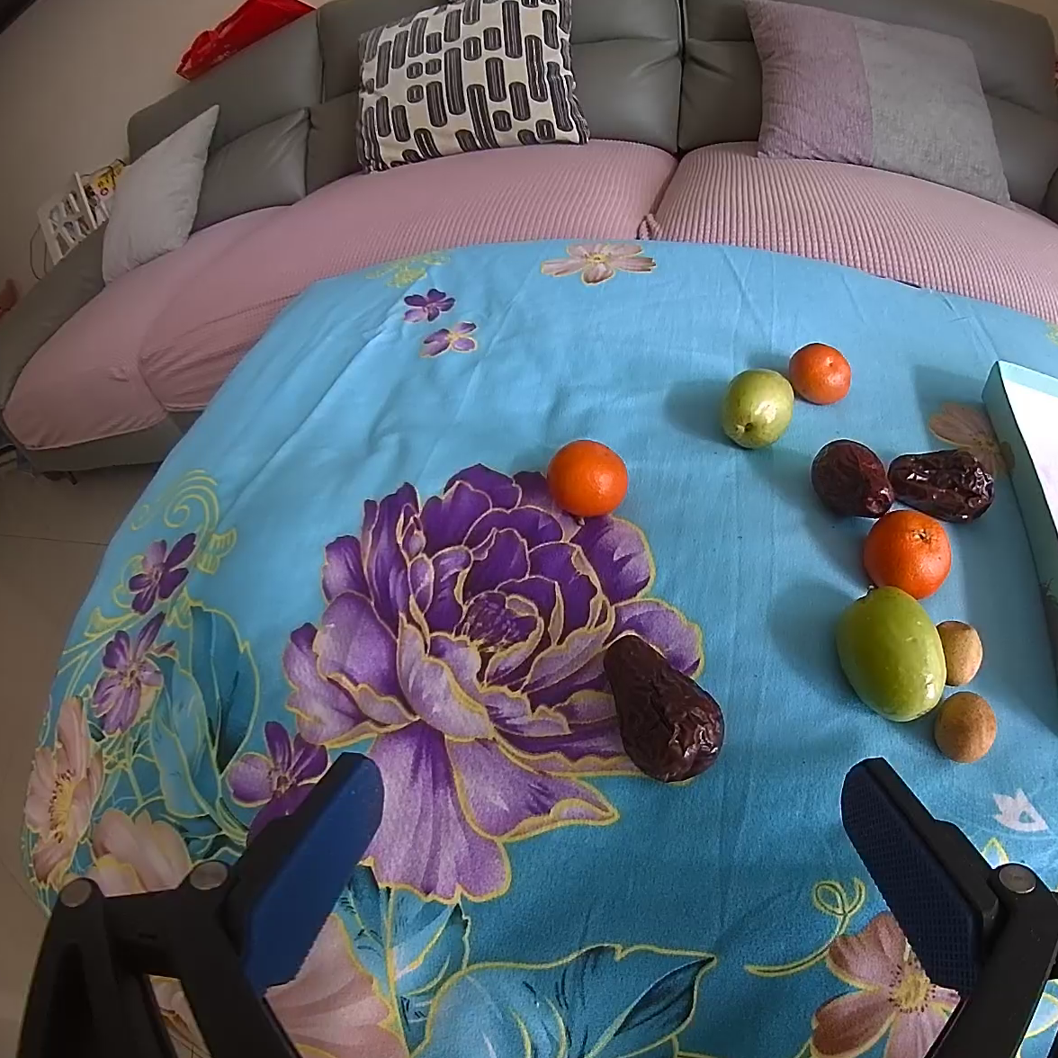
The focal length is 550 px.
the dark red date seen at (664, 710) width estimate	31 millimeters.
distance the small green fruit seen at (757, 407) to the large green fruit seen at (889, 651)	131 millimeters.
